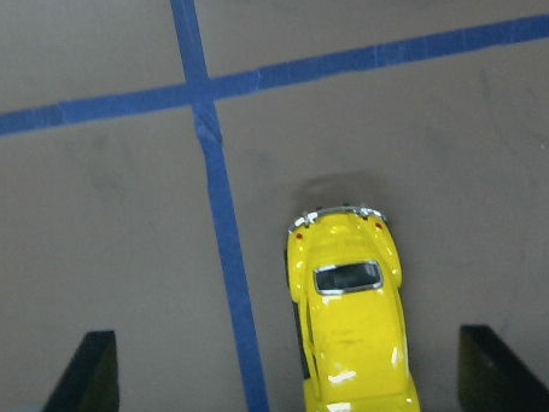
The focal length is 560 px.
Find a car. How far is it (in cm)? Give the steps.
Pixel: (343, 265)
Opposite edges: (297, 327), (402, 313)
Size in the image = √((402 - 297)² + (327 - 313)²) = 106 px
Real size ≈ 4.5 cm
Distance from the camera = focal length × real size / size in the image = 560 × 4.5 / 106 = 23.8 cm
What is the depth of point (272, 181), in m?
0.249
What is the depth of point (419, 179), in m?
0.246
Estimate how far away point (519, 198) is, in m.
0.244
